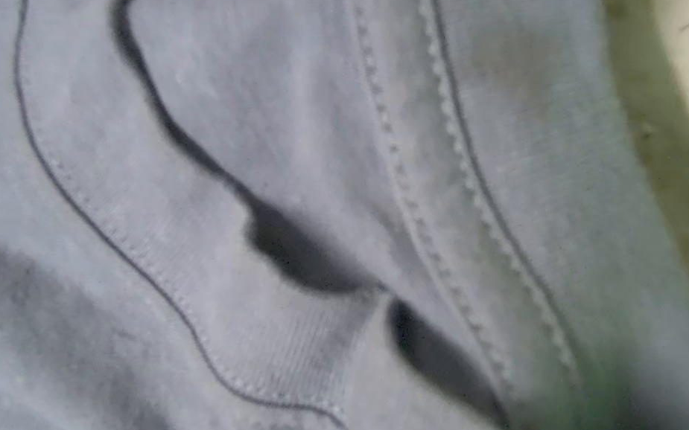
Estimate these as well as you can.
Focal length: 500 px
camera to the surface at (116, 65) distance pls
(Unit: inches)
3.8 in

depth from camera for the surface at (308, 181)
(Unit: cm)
8.7 cm

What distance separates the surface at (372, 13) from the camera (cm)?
8.0 cm

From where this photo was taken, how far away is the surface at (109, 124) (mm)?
98 mm

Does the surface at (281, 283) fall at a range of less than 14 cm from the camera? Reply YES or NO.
YES

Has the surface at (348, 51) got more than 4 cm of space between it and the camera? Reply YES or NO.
YES

